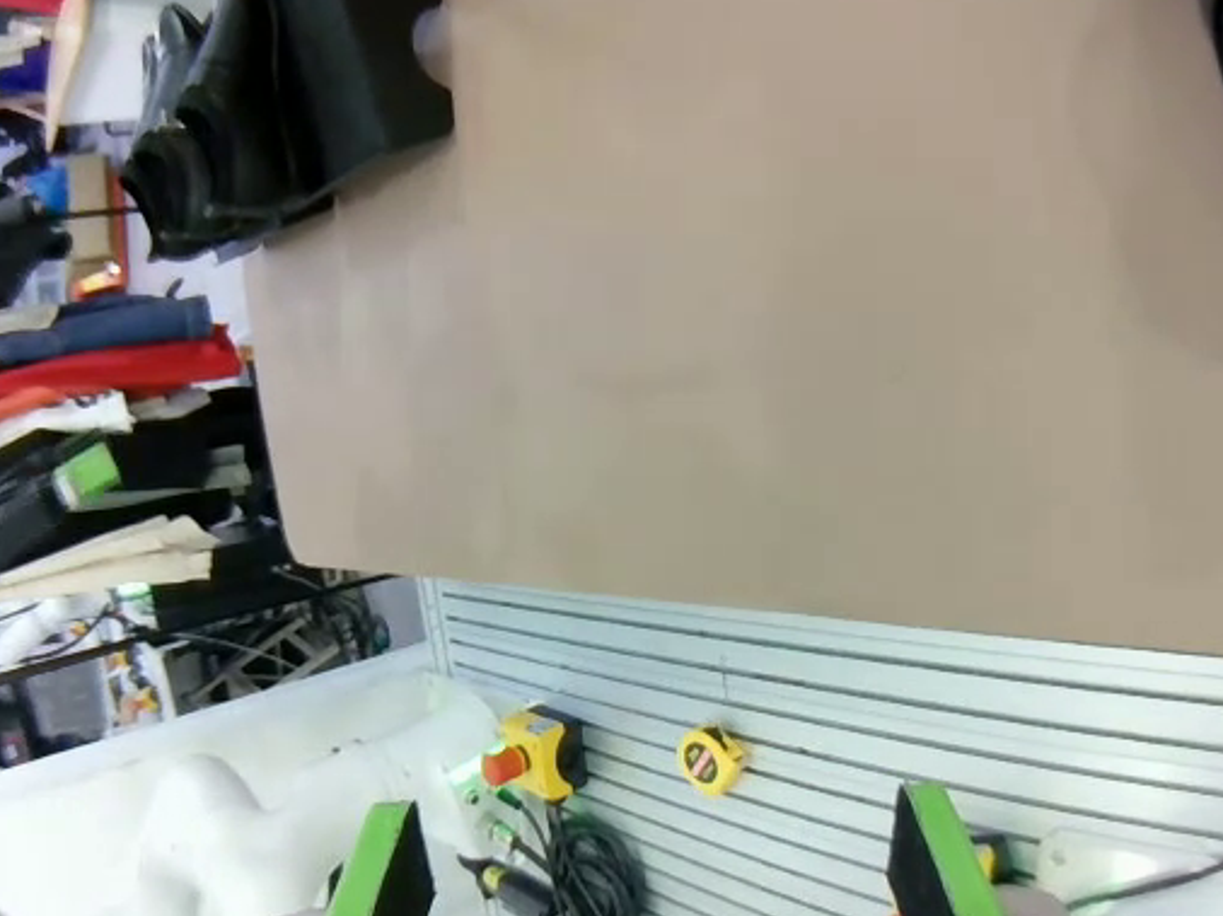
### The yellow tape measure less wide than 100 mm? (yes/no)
Yes

